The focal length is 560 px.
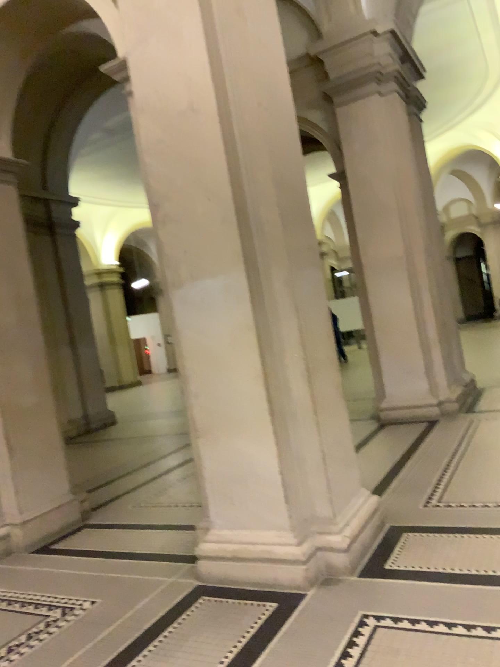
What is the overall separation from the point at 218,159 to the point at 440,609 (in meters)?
2.54

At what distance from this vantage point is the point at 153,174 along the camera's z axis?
331 cm

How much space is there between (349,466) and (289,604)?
85cm

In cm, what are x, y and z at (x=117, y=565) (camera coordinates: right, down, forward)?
(-88, 160, 373)

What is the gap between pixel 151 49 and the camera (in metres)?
3.31

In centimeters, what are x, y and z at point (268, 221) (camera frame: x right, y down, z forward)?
(11, -60, 319)

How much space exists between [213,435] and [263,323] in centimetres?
72

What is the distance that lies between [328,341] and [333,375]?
0.21 m

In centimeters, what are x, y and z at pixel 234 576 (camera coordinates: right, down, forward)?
(-8, 143, 319)

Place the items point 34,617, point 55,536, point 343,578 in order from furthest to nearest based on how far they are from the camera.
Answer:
point 55,536 → point 34,617 → point 343,578

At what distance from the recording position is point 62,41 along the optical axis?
472cm

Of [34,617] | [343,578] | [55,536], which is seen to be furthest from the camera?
[55,536]

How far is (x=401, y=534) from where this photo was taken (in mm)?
3410

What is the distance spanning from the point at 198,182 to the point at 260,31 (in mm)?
957

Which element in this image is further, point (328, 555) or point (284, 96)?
point (284, 96)

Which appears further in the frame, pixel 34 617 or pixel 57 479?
pixel 57 479

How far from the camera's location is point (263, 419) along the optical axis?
3.12 meters

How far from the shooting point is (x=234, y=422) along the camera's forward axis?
3191mm

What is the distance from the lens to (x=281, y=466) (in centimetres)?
311

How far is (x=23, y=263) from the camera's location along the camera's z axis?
4840 mm

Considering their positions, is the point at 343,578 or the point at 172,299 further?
the point at 172,299

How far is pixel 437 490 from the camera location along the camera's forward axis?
159 inches

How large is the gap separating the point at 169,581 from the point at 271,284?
1.89m
